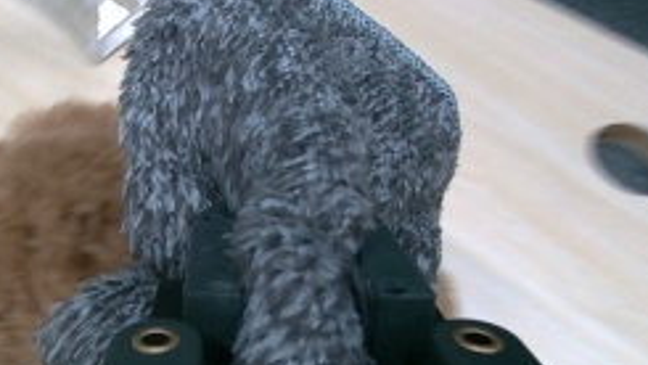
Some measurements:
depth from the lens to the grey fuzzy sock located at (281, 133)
about 3.8 inches
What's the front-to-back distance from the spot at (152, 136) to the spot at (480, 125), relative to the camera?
about 9.4 inches
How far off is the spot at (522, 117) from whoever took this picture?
about 14.2 inches
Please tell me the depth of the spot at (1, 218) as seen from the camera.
about 5.7 inches
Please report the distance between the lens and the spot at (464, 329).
about 3.0 inches
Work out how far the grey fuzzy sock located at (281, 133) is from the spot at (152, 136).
about 1.3 inches
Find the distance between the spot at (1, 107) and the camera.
about 12.3 inches
